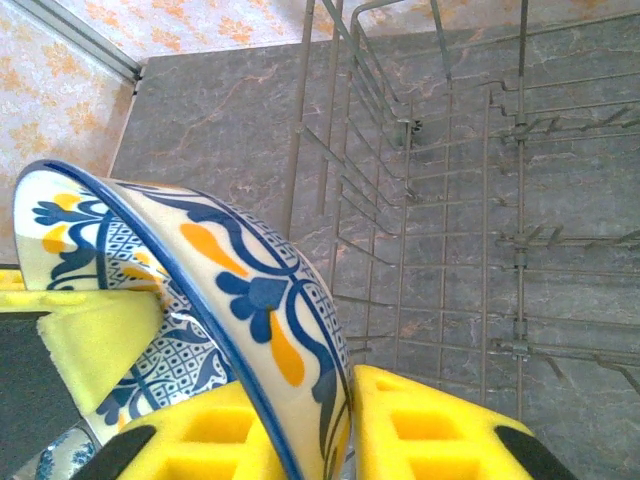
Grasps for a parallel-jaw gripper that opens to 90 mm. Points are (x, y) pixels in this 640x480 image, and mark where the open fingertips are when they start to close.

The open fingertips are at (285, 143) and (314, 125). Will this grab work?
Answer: No

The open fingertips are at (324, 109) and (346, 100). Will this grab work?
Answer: Yes

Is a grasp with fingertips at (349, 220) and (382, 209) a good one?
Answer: No

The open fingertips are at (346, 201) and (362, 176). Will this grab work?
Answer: Yes

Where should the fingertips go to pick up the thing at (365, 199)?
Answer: [[346, 200], [363, 180]]

